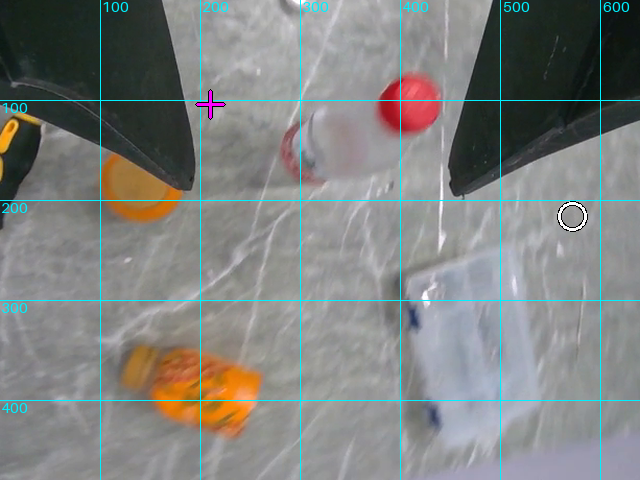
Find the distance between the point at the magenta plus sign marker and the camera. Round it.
around 43 cm

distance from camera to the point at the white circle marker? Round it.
around 59 cm

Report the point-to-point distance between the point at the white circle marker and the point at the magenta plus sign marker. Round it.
around 47 cm

